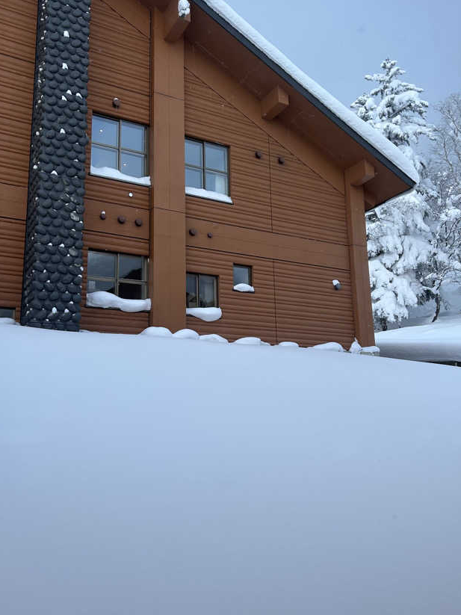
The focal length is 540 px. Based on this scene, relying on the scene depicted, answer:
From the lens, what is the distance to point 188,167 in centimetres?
1116

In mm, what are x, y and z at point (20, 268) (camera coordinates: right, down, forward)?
(-3434, -640, 8894)

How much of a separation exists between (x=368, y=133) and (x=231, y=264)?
14.3 ft

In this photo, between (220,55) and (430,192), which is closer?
(220,55)

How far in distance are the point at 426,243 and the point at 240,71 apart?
50.5 ft

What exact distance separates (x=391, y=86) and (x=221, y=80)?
1675 centimetres

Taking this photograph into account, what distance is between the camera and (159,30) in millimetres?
11001

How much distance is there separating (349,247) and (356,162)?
6.79 ft

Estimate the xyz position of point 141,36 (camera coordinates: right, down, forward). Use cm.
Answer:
(-181, -554, 1089)

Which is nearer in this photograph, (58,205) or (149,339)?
(149,339)

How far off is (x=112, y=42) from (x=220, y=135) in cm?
279

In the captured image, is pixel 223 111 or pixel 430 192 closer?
pixel 223 111

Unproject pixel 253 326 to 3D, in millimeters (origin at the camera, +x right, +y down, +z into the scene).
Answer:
(488, 386, 11172)

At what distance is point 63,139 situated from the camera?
8.90 m

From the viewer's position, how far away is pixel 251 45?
11042mm

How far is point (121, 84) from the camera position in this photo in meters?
10.5

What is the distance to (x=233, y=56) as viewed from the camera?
11.5m

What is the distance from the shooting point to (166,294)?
32.5ft

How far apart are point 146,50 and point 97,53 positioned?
3.47ft

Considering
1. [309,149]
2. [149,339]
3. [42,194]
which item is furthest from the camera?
[309,149]

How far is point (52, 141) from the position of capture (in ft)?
28.9

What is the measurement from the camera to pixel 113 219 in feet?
32.5

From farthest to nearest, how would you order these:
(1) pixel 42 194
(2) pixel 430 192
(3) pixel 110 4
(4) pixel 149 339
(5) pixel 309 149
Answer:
(2) pixel 430 192, (5) pixel 309 149, (3) pixel 110 4, (1) pixel 42 194, (4) pixel 149 339
